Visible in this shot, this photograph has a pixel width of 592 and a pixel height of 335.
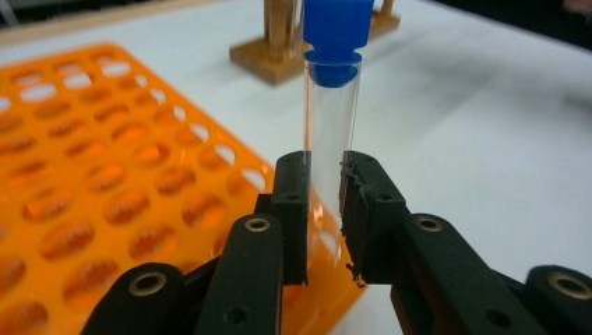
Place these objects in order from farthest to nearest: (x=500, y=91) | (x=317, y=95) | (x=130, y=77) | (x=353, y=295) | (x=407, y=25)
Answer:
(x=407, y=25) > (x=500, y=91) > (x=130, y=77) > (x=353, y=295) > (x=317, y=95)

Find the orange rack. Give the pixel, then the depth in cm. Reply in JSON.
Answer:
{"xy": [105, 189], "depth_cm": 13.2}

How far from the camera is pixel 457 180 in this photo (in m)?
0.222

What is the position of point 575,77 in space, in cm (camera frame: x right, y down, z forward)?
(33.1, -10.7, 35.7)

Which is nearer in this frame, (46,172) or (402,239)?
(402,239)

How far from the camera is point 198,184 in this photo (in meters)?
0.137

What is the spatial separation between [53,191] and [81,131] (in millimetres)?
41

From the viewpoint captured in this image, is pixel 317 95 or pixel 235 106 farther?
pixel 235 106

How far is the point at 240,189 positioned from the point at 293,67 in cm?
19.1

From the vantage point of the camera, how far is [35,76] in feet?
0.632

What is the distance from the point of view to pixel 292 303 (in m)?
0.088

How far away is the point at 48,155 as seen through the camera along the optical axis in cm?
14.2

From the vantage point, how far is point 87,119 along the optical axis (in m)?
0.162

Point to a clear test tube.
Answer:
(331,133)

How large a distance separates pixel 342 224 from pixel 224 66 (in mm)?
262

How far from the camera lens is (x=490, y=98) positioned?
309mm

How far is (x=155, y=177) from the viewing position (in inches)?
5.41

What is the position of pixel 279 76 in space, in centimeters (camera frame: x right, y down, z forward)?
(-1.5, -8.7, 28.6)

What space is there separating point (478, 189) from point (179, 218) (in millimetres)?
203
